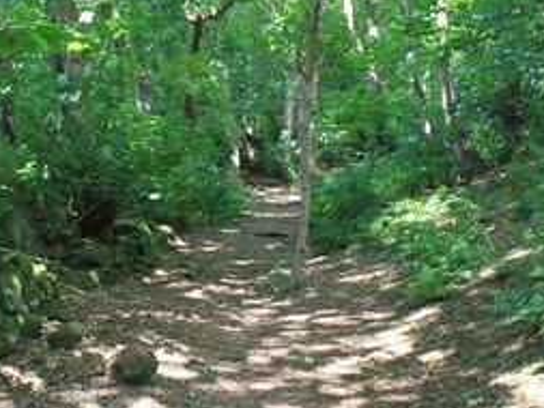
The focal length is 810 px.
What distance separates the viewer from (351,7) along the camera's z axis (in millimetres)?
21440

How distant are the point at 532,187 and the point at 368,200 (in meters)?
4.43

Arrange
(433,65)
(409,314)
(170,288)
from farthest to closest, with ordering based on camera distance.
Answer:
1. (433,65)
2. (170,288)
3. (409,314)

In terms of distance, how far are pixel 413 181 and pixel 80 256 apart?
22.5ft

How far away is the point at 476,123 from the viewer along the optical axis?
1379 cm

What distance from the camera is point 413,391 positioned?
6.58m

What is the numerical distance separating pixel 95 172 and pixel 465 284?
4.70 m

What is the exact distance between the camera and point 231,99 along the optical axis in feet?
93.6

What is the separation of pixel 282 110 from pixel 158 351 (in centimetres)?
2290

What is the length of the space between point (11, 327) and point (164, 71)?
2748mm

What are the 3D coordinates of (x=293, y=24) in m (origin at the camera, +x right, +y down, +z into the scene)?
(0.35, -3.04, 13.55)

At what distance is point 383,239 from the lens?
12916 millimetres

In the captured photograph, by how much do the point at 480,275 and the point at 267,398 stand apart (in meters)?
3.21

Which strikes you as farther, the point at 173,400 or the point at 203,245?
the point at 203,245

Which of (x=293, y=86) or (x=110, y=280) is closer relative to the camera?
(x=110, y=280)

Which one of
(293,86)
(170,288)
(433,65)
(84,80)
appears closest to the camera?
(84,80)

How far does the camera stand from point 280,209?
68.9 feet

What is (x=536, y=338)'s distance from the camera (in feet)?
21.4

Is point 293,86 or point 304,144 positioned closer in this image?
point 304,144

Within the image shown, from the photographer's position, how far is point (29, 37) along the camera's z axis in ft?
10.2

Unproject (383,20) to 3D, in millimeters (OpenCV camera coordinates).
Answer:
(3086, -5137, 22547)

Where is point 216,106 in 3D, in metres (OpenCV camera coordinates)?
(-1.72, -2.98, 24.35)

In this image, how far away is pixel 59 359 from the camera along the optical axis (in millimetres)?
6817
